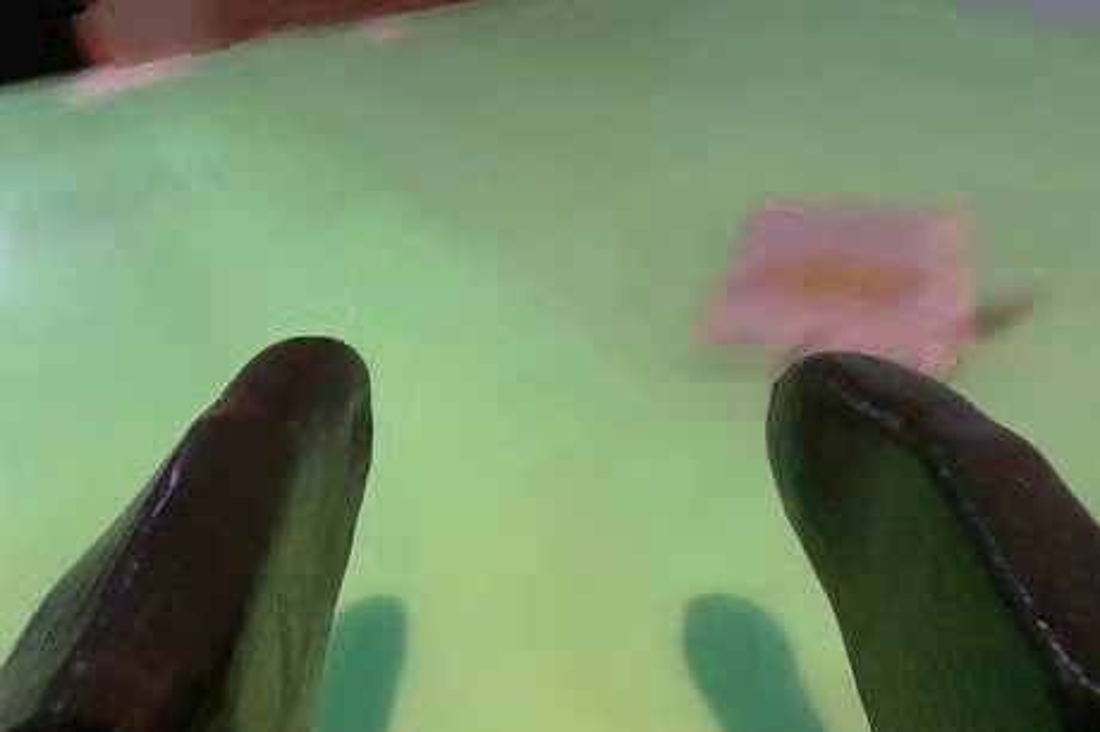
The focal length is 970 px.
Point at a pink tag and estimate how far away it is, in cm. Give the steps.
Position in the image: (871, 281)
Endpoints: (730, 274), (971, 294)
Apparent size = √((971 − 730)² + (294 − 274)²) = 242 px
Physical size ≈ 5.9 cm
Distance = focal length × physical size ÷ apparent size = 970 × 5.9 ÷ 242 = 23.6 cm
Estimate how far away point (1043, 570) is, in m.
0.062
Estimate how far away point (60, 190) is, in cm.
32.5
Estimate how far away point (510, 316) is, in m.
0.240
